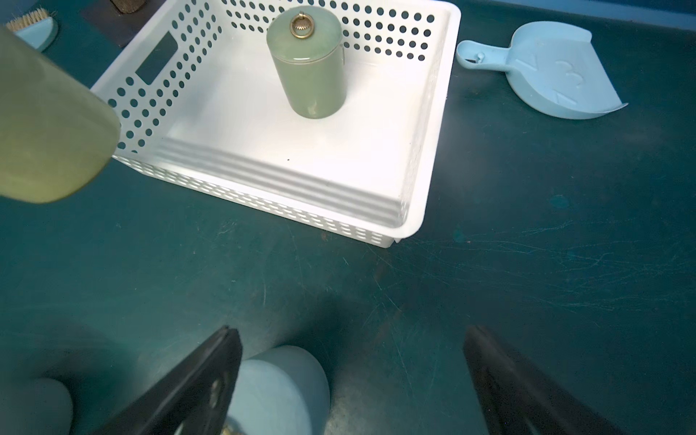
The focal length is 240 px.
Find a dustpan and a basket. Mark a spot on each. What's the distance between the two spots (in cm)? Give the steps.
Dustpan: at (549, 64), depth ≈ 33.3 cm
Basket: at (214, 133), depth ≈ 32.1 cm
Gap in the image plane ≈ 46.2 cm
Depth gap = 33.3 − 32.1 = 1.2 cm
Total distance = √(gap in the image plane² + depth gap²) = √(46.2² + 1.2²) = 46.2 cm
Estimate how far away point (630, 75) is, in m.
0.338
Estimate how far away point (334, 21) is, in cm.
25.8
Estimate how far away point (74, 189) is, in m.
0.140
